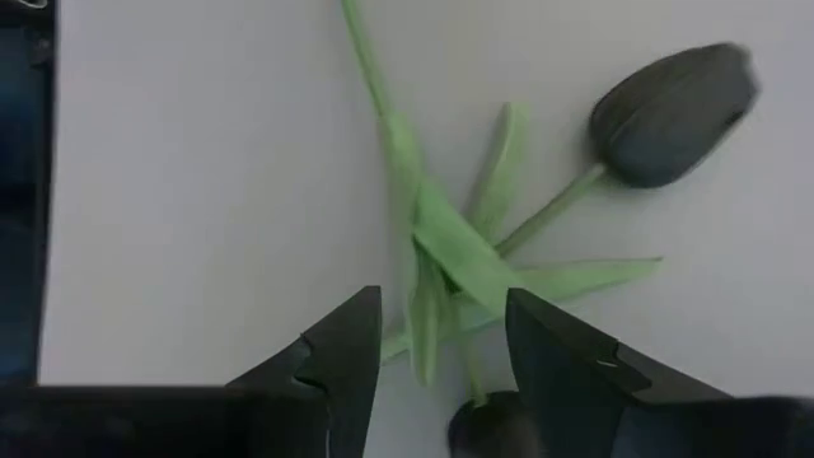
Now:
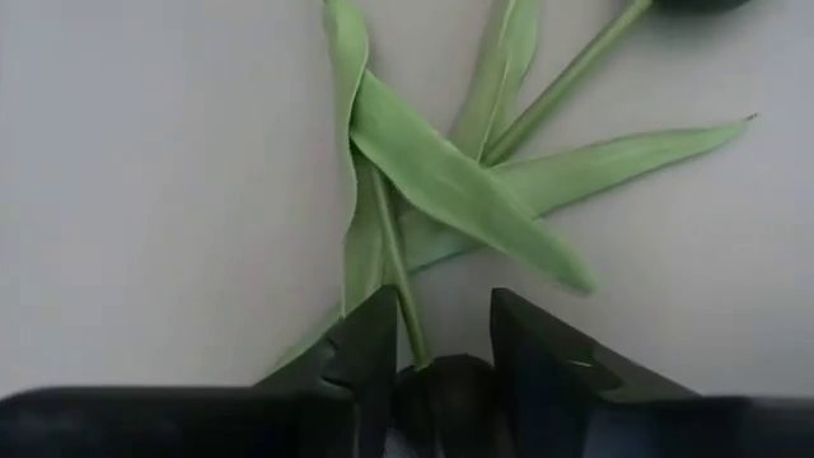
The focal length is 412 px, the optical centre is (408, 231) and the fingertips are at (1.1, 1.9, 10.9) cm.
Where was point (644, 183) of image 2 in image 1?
[590, 299]
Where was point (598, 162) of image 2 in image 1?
[564, 276]
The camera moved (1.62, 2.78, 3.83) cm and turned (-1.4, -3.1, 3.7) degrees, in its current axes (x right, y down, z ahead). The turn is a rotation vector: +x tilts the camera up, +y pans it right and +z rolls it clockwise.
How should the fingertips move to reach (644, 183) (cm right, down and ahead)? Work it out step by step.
In image 1: (590, 299)
Lens distortion: small
Corrected for the turn = (590, 299) rotated by (1.4, 3.1, -3.7) degrees = (620, 277)
Parallax in y = 277 - 183 = 94 px
Pixels from centre = 277 - 231 = 46 px
Depth = (focal length × move down - pixels from centre × move ahead) / parallax = (412 × 2.78 - 46 × 3.83) / 94 = (1145.36 - 176.18) / 94 = 969.18 / 94 = 10.3 cm
Right of the camera = (x - centre x) × depth / focal length = (644 - 408) × 10.3 / 412 = 5.9 cm
Down from the camera = (y - centre y) × depth / focal length = (183 - 231) × 10.3 / 412 = -1.2 cm
From the fingertips = (right, down, depth) - fingertips = (5.9, -1.2, 10.3) - (1.1, 1.9, 10.9) = (4.8, -3.1, -0.6) cm
Would the fingertips close on that exact spot? no
